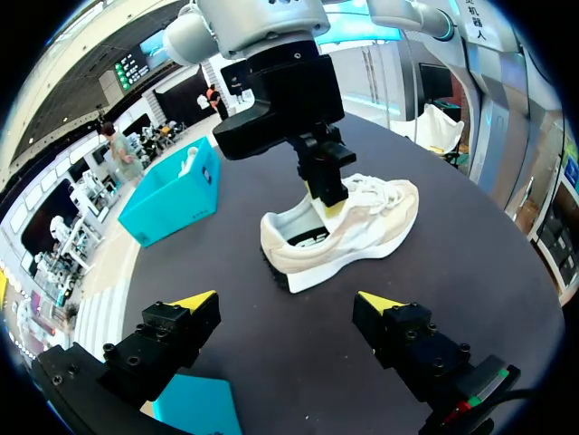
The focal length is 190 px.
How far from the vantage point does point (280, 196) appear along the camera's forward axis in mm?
463

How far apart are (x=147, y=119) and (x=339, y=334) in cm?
767.6

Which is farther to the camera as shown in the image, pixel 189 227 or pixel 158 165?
pixel 158 165

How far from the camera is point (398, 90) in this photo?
1383 millimetres

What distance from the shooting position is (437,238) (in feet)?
0.857

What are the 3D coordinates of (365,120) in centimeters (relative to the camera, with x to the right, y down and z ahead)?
(32.8, -42.6, 67.2)

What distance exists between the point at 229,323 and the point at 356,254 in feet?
0.753

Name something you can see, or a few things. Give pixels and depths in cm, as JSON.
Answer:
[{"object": "shoe", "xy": [371, 227], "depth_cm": 24.6}]

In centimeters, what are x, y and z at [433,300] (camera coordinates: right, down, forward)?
(21.2, 11.3, 20.0)

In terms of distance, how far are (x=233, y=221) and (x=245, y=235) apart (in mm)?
66

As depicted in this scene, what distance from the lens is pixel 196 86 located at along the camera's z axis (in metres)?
5.056

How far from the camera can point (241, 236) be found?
40.6 cm

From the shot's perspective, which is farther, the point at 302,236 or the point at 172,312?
the point at 302,236

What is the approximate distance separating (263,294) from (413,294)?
23.5 cm

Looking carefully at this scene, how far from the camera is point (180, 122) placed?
558.5cm

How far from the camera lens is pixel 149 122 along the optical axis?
188.07 inches

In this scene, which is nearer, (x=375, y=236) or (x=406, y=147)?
(x=375, y=236)

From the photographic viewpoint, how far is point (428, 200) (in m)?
0.320
